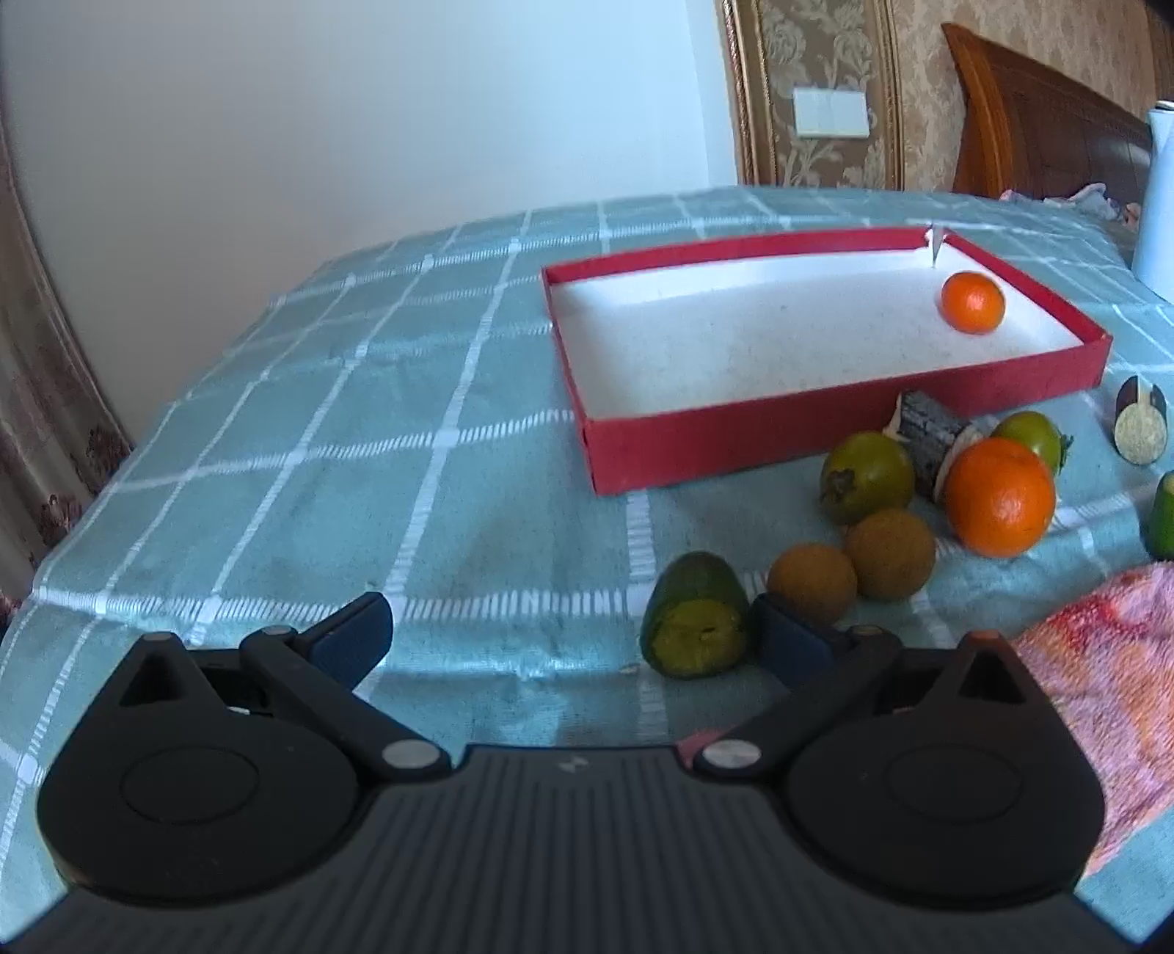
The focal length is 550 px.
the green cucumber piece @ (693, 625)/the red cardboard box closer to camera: green cucumber piece
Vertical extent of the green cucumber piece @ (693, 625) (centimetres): 2.9
